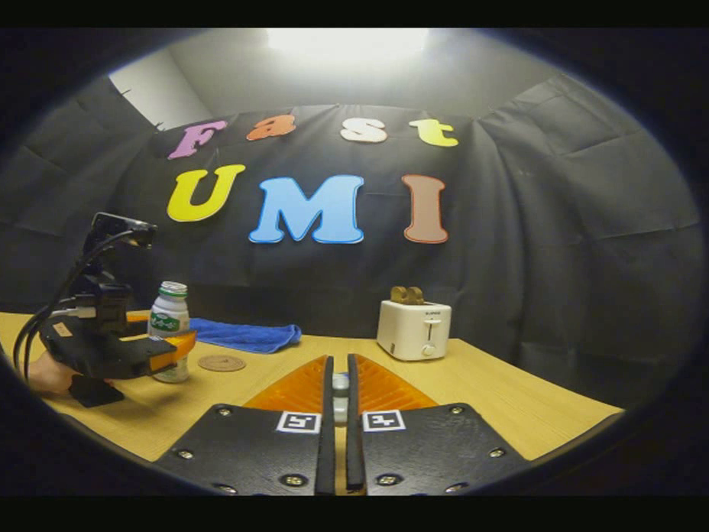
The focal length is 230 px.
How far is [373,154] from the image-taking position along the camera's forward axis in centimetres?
76.4

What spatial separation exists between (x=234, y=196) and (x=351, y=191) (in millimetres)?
428

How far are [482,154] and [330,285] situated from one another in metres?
0.921

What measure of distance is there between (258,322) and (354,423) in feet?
2.329

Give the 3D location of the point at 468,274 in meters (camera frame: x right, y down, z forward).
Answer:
(0.391, 0.027, 0.712)

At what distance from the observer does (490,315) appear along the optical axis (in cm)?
67.8

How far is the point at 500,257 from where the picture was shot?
68.9cm

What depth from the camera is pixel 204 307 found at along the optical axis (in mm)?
687

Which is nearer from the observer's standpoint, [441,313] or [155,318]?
[155,318]

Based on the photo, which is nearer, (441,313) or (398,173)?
(441,313)

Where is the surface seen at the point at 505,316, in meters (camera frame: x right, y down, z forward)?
(0.529, 0.178, 0.637)

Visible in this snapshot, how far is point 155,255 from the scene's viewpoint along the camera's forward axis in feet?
2.182

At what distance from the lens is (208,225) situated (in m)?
0.723

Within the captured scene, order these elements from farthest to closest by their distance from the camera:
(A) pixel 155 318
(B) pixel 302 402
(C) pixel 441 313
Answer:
1. (C) pixel 441 313
2. (A) pixel 155 318
3. (B) pixel 302 402

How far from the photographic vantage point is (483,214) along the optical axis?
731 mm

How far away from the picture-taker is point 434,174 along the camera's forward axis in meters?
0.756

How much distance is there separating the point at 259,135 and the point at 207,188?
0.352 meters

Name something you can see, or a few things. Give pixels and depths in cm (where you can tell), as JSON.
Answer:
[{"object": "round coaster", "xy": [221, 362]}, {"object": "blue cloth", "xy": [247, 334], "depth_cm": 56.0}, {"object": "bottle", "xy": [168, 331]}, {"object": "toaster", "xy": [413, 329], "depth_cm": 50.1}]
